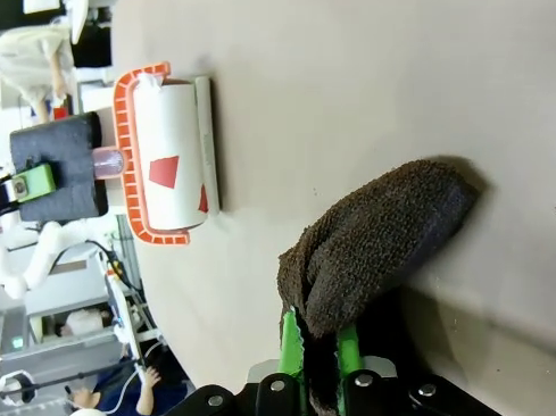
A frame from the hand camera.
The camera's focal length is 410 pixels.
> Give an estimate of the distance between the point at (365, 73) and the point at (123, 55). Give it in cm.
About 54.7 centimeters.
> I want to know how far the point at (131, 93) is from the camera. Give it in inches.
About 11.6 inches.
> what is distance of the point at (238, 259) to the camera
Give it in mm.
About 327 millimeters.
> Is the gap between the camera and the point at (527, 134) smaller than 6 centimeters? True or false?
False.
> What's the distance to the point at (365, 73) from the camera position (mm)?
About 166 millimeters.
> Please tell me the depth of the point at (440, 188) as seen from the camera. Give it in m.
About 0.122 meters.
